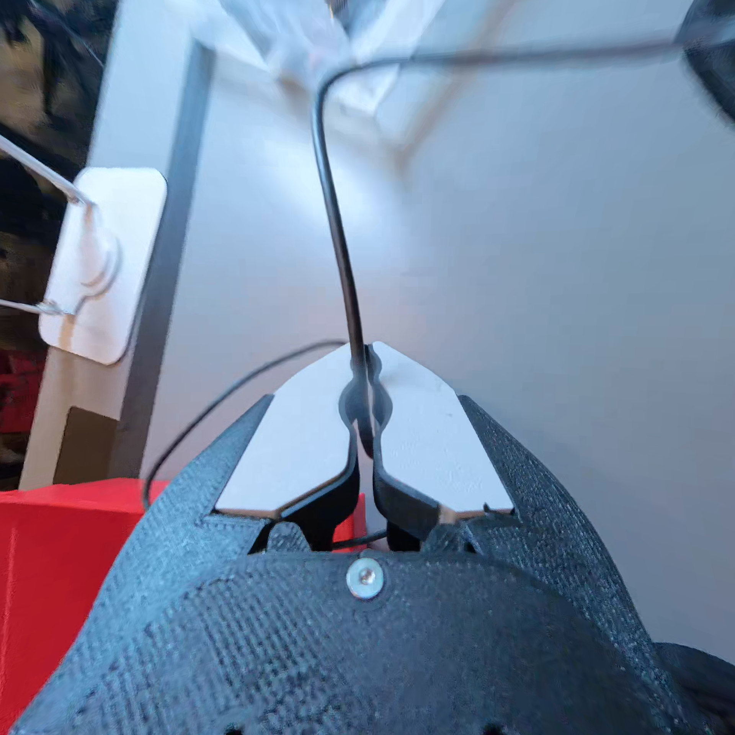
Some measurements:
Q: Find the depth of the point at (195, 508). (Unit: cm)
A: Estimated at 6.4 cm.
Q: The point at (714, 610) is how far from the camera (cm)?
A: 17.0 cm, roughly.
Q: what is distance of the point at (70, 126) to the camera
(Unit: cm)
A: About 166.2 cm.
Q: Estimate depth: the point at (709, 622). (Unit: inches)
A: The point at (709, 622) sits about 6.7 in away.
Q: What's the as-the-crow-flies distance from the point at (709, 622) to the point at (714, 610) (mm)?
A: About 7 mm, straight-line.
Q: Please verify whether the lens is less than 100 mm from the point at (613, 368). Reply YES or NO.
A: NO
